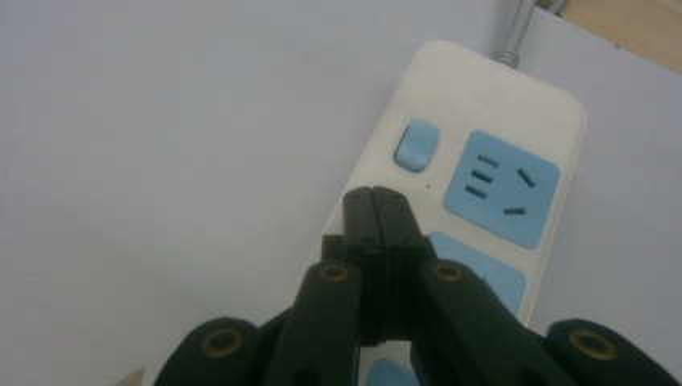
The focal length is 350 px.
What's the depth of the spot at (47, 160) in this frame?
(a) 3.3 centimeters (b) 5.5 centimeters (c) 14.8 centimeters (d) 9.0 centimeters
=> (c)
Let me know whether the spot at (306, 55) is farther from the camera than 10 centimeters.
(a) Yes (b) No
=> (a)
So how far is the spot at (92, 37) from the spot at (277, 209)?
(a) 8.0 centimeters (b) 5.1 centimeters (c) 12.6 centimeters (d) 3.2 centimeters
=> (c)
